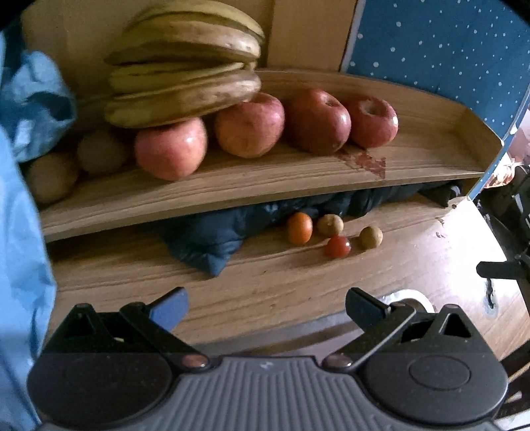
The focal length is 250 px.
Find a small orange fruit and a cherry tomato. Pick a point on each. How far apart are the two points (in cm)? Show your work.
Small orange fruit: pixel (298, 223), depth ≈ 24.7 cm
Cherry tomato: pixel (337, 247), depth ≈ 24.9 cm
Gap in the image plane ≈ 4.8 cm
Depth gap = 24.9 − 24.7 = 0.2 cm
Distance = √(gap in the image plane² + depth gap²) = √(4.8² + 0.2²) = 4.8 cm
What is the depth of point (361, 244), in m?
0.273
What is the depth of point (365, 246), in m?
0.265
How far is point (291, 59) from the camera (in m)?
0.217
